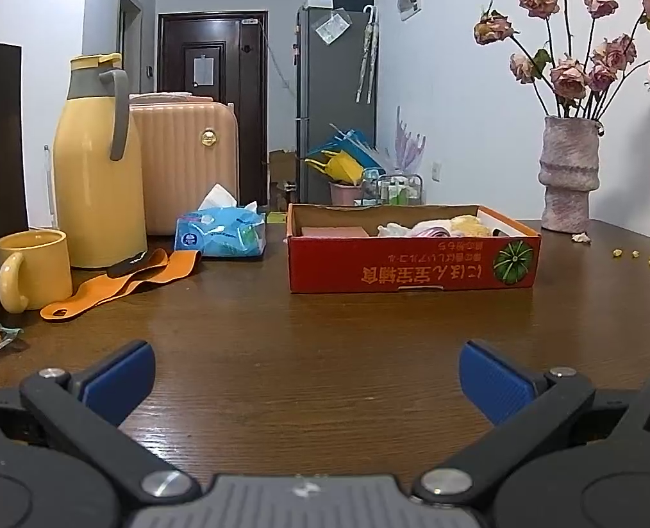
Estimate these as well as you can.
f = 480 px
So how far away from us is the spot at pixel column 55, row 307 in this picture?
Roughly 49 centimeters
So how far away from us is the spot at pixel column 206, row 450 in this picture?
Roughly 29 centimeters
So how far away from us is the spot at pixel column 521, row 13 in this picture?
Roughly 133 centimeters
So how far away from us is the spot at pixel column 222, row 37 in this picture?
Roughly 459 centimeters
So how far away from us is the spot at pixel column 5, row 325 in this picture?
Roughly 44 centimeters
